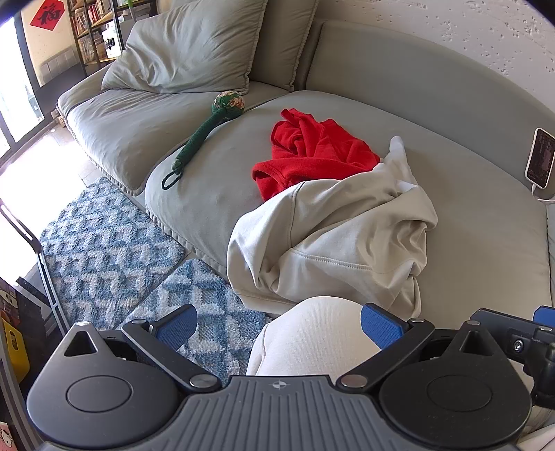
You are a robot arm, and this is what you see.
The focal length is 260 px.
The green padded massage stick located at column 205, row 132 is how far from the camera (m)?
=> I'd estimate 0.493 m.
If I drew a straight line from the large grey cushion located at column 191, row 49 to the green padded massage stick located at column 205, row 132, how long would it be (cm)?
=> They're about 49.8 cm apart.
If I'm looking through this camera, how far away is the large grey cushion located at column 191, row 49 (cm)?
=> Roughly 66.7 cm from the viewpoint.
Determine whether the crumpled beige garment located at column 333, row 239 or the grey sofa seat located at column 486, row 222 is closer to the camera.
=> That would be the crumpled beige garment.
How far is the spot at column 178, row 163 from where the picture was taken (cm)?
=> 40.9 cm or so.
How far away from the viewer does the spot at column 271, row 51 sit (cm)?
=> 66.5 cm.
